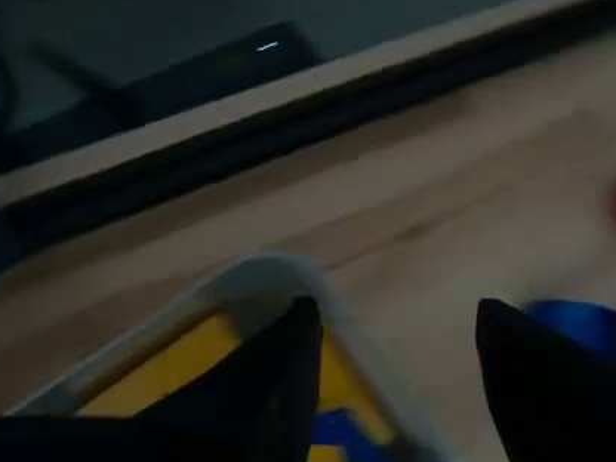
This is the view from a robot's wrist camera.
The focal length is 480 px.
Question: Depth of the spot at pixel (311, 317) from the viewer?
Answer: The depth is 9.3 cm.

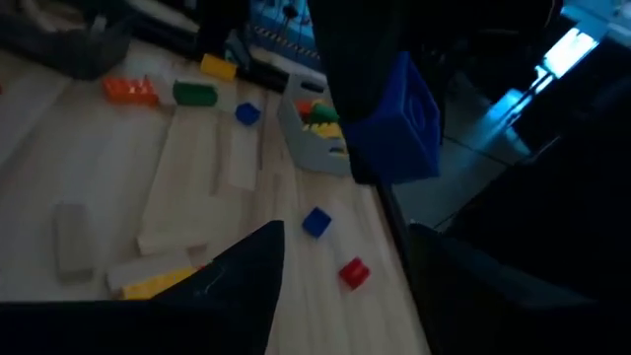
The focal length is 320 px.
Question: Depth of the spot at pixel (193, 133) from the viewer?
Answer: The depth is 49.3 cm.

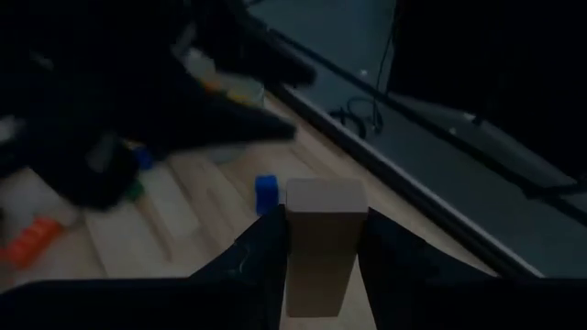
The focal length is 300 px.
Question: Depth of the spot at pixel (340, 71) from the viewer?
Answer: The depth is 206.9 cm.

